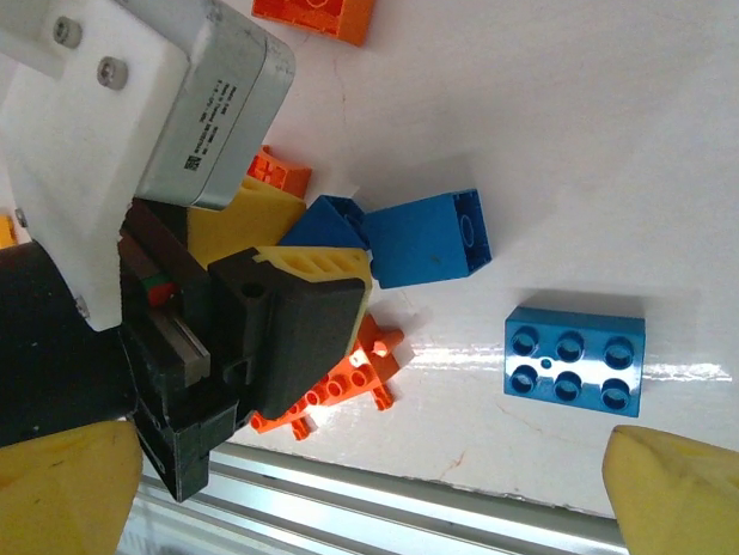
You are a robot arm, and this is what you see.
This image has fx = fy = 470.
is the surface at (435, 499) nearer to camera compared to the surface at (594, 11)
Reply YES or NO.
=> NO
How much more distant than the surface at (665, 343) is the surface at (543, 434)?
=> Close to 1.2 inches.
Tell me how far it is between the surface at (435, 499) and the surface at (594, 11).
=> Roughly 8.8 inches in a straight line.
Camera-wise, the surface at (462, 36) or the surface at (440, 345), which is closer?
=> the surface at (462, 36)
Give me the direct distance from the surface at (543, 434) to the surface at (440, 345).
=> roughly 2.3 inches
